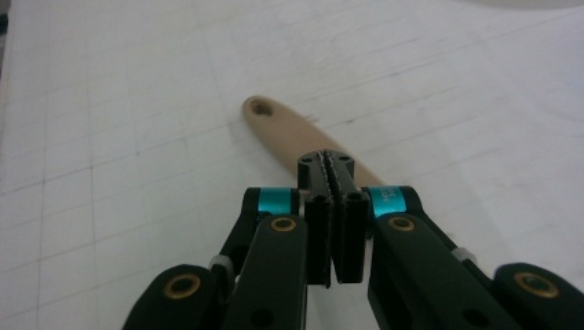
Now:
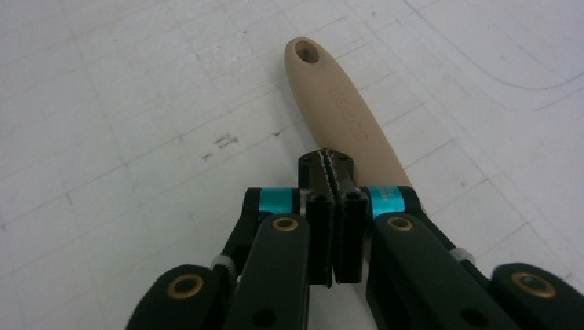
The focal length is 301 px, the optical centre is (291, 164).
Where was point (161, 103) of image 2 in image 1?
[260, 83]
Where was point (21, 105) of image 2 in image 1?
[156, 68]
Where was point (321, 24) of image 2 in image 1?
[396, 41]
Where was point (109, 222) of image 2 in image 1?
[210, 162]
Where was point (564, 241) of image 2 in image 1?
[580, 247]
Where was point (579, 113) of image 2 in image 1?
out of view
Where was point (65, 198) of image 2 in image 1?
[180, 140]
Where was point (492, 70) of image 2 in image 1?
[540, 100]
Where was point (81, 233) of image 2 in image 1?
[189, 166]
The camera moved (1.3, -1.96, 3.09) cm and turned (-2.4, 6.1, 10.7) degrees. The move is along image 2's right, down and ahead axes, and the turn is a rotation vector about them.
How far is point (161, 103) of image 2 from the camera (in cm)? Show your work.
Match in image 1: (260, 83)
Lens distortion: small
Without the rotation = (260, 83) rotated by (2.4, -6.1, -10.7) degrees = (210, 78)
Parallax in x = 210 − 161 = 49 px
Pixels from centre = 210 − 291 = -81 px
Depth = (focal length × move right − pixels from centre × move ahead) ÷ parallax = (301 × 1.3 − (-81) × 3.09) ÷ 49 = (391.3 − (-250.29)) ÷ 49 = 641.59 ÷ 49 = 13.1 cm
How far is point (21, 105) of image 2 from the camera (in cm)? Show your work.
Match in image 1: (156, 68)
Lens distortion: small
Without the rotation = (156, 68) rotated by (2.4, -6.1, -10.7) degrees = (95, 80)
Parallax in x = 95 − 21 = 74 px
Pixels from centre = 95 − 291 = -196 px
Depth = (focal length × move right − pixels from centre × move ahead) ÷ parallax = (301 × 1.3 − (-196) × 3.09) ÷ 74 = (391.3 − (-605.64)) ÷ 74 = 996.94 ÷ 74 = 13.5 cm
